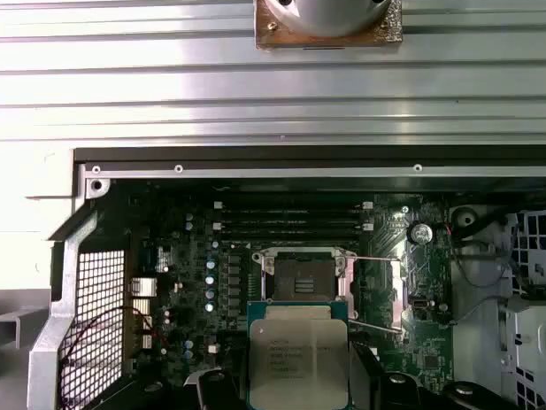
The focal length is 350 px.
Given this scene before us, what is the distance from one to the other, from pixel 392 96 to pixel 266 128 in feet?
0.459

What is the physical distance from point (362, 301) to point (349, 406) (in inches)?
7.84

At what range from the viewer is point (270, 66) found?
38.8 cm

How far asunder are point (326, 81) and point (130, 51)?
22.2cm

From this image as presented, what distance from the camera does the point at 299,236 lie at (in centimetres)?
34.5

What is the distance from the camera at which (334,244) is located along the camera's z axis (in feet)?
1.125

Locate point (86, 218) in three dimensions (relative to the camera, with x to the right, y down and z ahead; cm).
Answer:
(-11.8, 0.8, 22.0)

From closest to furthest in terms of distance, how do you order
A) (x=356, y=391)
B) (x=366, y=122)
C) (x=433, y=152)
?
(x=356, y=391)
(x=433, y=152)
(x=366, y=122)

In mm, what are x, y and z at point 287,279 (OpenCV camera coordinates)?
(14, 72, 341)

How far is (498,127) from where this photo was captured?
367 millimetres

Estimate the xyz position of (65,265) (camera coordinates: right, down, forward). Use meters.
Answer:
(-0.131, 0.038, 0.219)

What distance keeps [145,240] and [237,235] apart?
9.2 centimetres

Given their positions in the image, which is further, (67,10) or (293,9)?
(67,10)

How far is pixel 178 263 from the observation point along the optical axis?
34.9 cm

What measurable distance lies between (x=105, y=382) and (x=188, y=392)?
22.7cm

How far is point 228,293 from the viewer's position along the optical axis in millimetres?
339

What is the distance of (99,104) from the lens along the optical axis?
39.3 cm

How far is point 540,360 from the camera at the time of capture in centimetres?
25.1

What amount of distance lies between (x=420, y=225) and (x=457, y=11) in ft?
0.781

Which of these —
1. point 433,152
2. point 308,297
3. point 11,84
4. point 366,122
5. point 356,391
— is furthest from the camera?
point 11,84

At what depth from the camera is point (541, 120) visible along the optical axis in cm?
36.3

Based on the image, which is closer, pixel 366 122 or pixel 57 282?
pixel 57 282

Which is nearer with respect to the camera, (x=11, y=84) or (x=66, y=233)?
(x=66, y=233)
